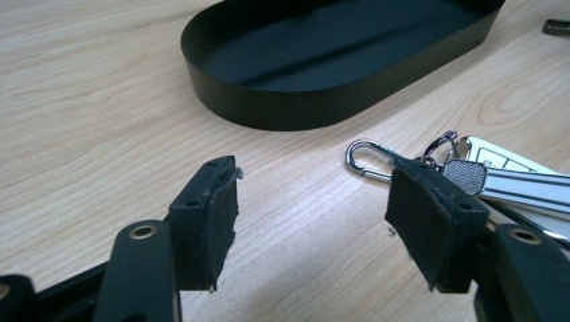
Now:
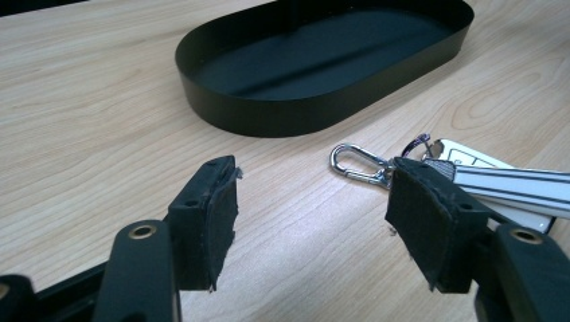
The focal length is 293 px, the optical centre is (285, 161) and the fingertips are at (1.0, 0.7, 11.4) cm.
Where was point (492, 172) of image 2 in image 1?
[522, 176]
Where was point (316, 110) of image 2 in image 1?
[330, 102]
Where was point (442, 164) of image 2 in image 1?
[471, 166]
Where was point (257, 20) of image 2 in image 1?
[268, 2]
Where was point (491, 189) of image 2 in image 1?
[521, 195]
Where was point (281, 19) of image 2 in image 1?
[293, 1]
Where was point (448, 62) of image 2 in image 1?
[474, 49]
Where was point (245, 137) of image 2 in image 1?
[254, 130]
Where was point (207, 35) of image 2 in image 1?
[215, 18]
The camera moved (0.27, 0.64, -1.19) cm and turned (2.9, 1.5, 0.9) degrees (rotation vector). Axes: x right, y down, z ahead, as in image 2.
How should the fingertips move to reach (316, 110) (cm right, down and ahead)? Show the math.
In image 1: (330, 102)
Lens distortion: small
Without the rotation = (330, 102) rotated by (-2.9, -1.5, -0.9) degrees = (321, 117)
Parallax in y = 117 − 110 = 7 px, too small to triangulate
Depth ≈ 19.0 cm
Right of the camera = (x − centre x) × depth / focal length = (316 − 285) × 19.0 / 293 = 2.0 cm
Down from the camera = (y − centre y) × depth / focal length = (110 − 161) × 19.0 / 293 = -3.3 cm
From the fingertips = (right, down, depth) − fingertips = (2.0, -3.3, 19.0) − (1.0, 0.7, 11.4) = (1.0, -4.0, 7.6) cm
Would closing now pinch that exact spot? no
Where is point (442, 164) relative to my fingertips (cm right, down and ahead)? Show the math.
In image 1: (471, 166)
Lens distortion: small
Without the rotation = (471, 166) rotated by (-2.9, -1.5, -0.9) degrees = (461, 178)
Parallax in x = 461 − 442 = 19 px
Pixels from centre = 461 − 285 = 176 px
Depth = (focal length × move right − pixels from centre × move ahead) / parallax = (293 × 0.27 − 176 × (-1.19)) / 19 = (79.11 − (-209.44)) / 19 = 288.55 / 19 = 15.2 cm
Right of the camera = (x − centre x) × depth / focal length = (442 − 285) × 15.2 / 293 = 8.1 cm
Down from the camera = (y − centre y) × depth / focal length = (164 − 161) × 15.2 / 293 = 0.2 cm
From the fingertips = (right, down, depth) − fingertips = (8.1, 0.2, 15.2) − (1.0, 0.7, 11.4) = (7.1, -0.5, 3.8) cm
Would closing now pinch that exact spot? no
